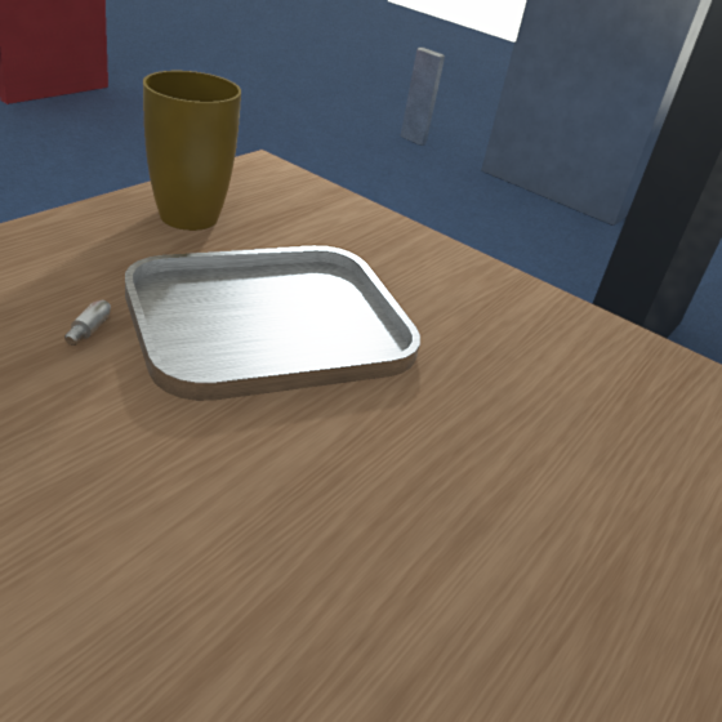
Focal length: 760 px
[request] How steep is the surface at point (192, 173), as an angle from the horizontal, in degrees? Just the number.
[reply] 84
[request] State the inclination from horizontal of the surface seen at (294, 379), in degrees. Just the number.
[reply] 89
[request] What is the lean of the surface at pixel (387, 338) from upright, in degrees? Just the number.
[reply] 90
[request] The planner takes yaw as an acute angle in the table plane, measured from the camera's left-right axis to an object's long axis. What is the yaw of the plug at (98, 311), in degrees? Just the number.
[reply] 78
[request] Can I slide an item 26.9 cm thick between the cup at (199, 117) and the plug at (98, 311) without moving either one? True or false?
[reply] false
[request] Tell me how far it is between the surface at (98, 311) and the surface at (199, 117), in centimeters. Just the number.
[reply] 17.6
